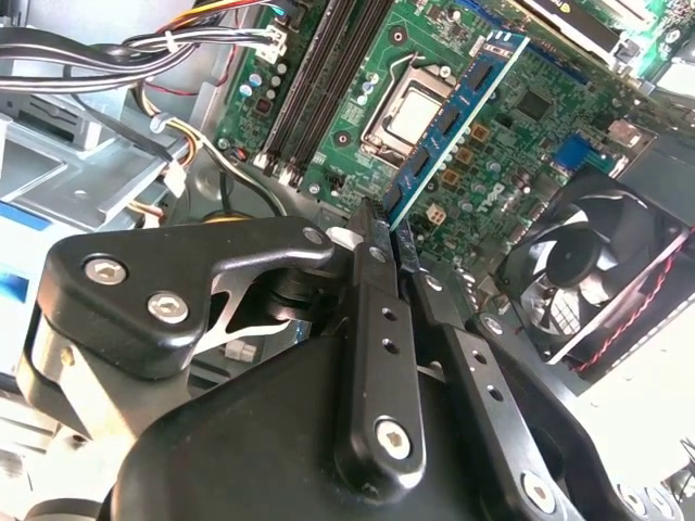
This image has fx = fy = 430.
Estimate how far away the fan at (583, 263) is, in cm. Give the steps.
True size ≈ 9.2 cm
Edges: (528, 331), (637, 197)
Size in the image = √((637 − 528)² + (331 − 197)²) = 173 px
Depth = focal length × true size / size in the image = 430 × 9.2 / 173 = 22.9 cm
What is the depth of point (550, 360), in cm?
22.1
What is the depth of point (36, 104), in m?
0.294
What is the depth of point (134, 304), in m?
0.072
